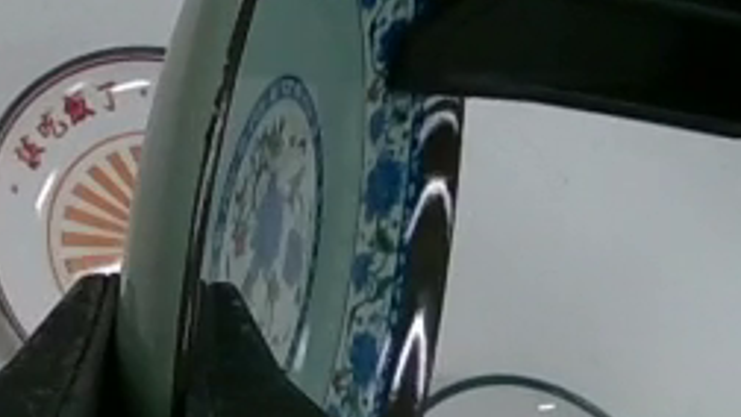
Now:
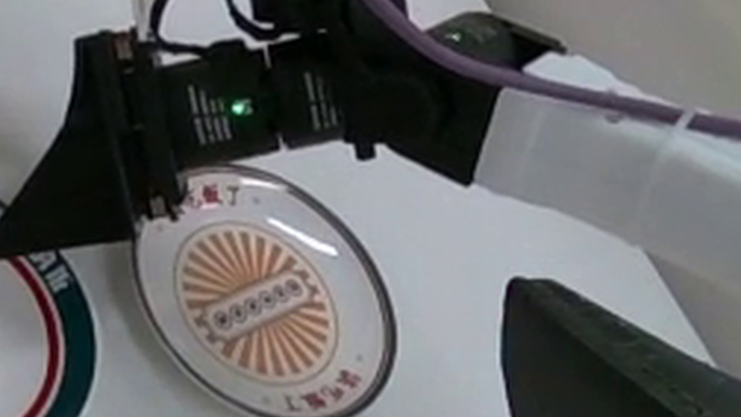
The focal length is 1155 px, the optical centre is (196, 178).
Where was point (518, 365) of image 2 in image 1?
on the gripper
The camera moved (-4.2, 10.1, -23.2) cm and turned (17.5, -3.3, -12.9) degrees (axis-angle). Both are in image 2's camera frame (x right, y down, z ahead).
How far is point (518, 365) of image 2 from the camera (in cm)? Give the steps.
In image 1: it moves with the camera, so can't triangulate
Depth by eye ~ 14.2 cm
